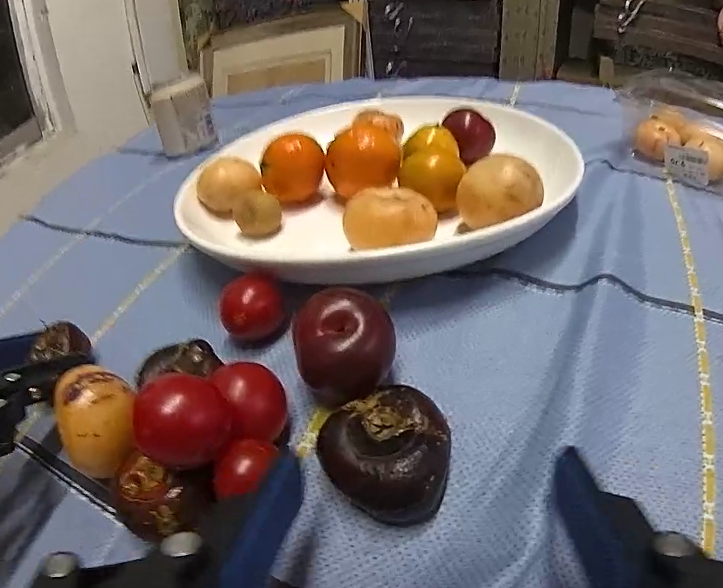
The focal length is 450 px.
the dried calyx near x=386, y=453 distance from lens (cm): 13
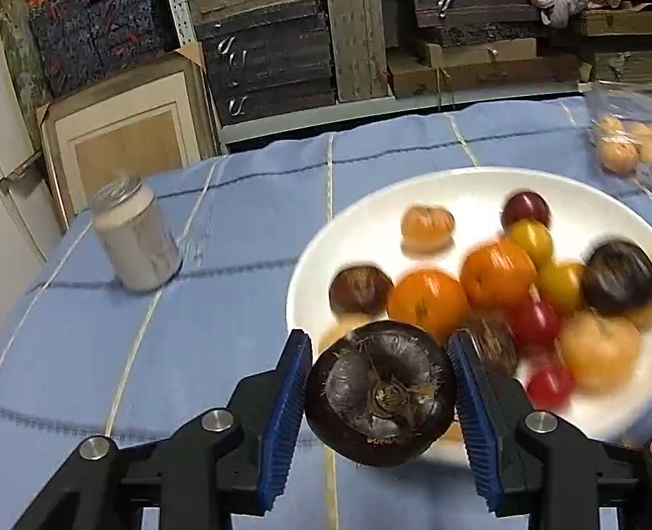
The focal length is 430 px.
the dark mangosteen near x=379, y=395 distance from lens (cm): 10
